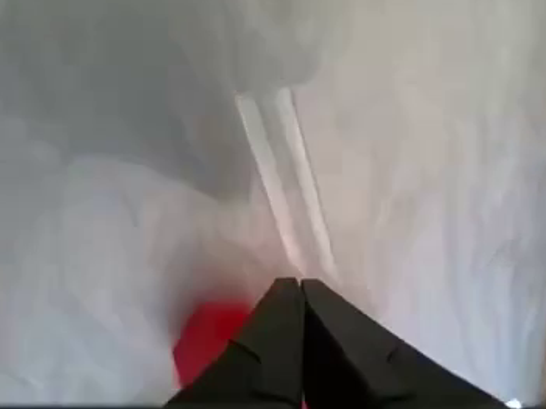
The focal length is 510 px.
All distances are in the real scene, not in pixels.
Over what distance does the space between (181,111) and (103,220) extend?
3.1 centimetres

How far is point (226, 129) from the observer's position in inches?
4.39

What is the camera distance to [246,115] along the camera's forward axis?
0.111 metres

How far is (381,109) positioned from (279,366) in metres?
0.074

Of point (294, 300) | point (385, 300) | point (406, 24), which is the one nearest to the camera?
point (294, 300)

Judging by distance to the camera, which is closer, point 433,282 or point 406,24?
point 406,24

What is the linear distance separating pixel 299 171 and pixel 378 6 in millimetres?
40

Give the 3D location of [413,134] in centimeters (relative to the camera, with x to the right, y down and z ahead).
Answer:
(3.4, -1.7, 12.8)

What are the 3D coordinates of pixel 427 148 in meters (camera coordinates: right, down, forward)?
(0.039, -0.014, 0.132)

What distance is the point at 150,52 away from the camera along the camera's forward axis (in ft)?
0.321

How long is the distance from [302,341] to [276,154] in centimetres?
5.1

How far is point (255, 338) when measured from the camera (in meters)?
0.075

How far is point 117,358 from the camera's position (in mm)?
137

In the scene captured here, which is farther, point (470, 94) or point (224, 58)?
point (470, 94)

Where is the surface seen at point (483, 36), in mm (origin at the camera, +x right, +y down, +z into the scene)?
(48, -38, 120)

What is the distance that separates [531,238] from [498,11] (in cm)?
7.7

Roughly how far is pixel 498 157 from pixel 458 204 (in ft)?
0.053

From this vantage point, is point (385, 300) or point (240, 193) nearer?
point (240, 193)

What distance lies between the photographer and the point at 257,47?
10.4cm

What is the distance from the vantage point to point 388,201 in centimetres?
13.7

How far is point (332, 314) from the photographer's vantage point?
85 mm

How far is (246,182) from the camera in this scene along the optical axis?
0.120 metres

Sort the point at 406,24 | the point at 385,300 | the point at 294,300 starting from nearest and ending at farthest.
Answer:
the point at 294,300
the point at 406,24
the point at 385,300
